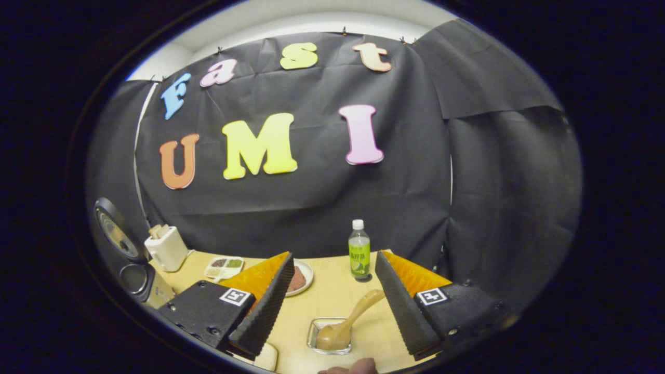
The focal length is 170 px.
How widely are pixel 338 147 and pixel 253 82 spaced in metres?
0.583

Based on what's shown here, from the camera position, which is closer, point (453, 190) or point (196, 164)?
point (196, 164)

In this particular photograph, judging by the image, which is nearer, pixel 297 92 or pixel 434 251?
pixel 297 92

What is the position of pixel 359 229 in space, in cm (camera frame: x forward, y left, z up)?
(43.2, -7.0, -11.8)

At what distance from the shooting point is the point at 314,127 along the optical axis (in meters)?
0.656

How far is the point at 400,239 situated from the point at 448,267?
38.7 cm

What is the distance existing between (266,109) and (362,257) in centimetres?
76.0

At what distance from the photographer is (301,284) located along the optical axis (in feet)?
1.331

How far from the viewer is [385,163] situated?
688 millimetres

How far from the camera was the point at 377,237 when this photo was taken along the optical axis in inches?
28.56

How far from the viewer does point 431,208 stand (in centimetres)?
70.5

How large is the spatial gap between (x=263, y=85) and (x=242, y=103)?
137 millimetres

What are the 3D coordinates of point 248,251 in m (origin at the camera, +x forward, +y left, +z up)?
(0.687, 0.416, -0.337)

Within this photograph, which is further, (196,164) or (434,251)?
(434,251)

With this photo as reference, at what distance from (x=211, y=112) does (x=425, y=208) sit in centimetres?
118.4

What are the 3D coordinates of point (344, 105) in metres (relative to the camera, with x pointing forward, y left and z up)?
(0.651, -0.049, 0.428)

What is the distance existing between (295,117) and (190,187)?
65.0 cm

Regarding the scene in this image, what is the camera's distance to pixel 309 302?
345mm

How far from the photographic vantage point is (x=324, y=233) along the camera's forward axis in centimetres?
71.0

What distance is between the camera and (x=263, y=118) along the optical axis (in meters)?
0.628

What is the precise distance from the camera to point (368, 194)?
700 mm
